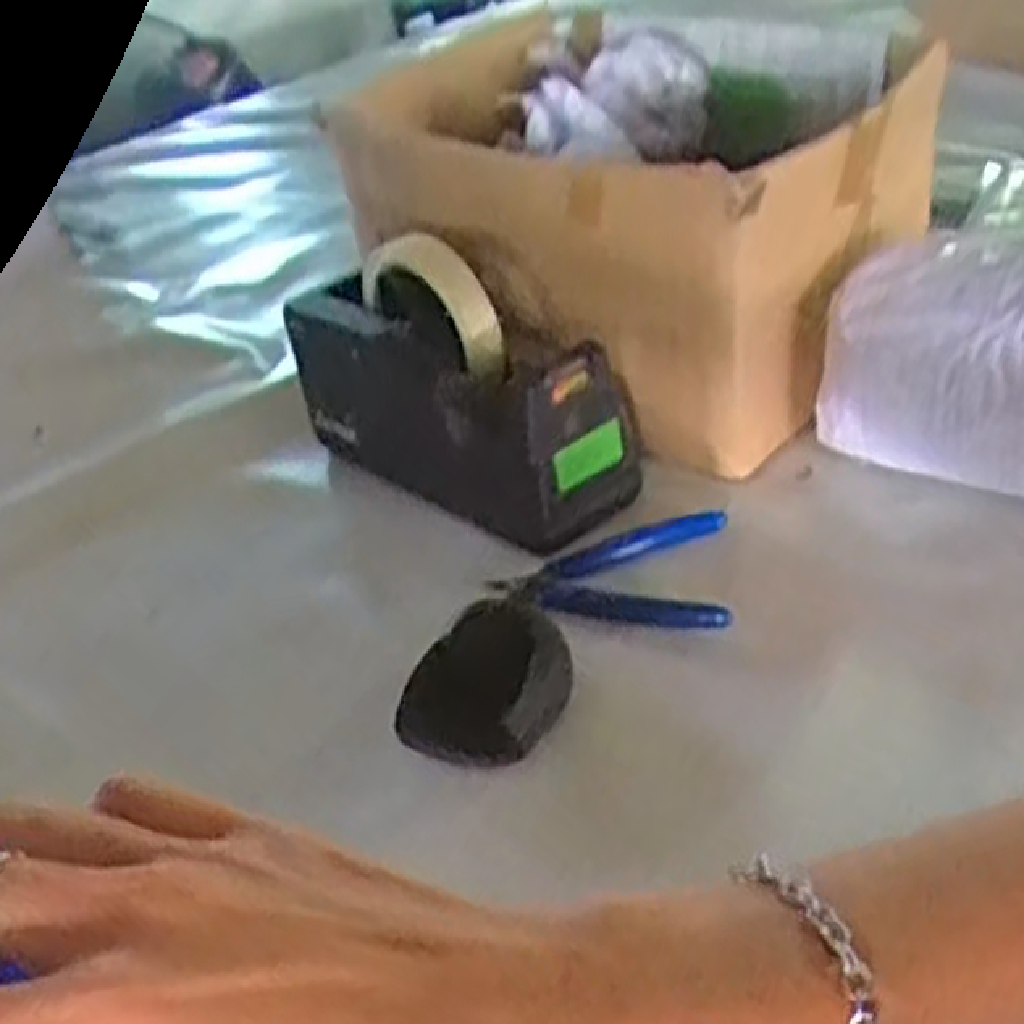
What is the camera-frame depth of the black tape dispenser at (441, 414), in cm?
68.8
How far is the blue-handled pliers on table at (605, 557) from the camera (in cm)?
63.9
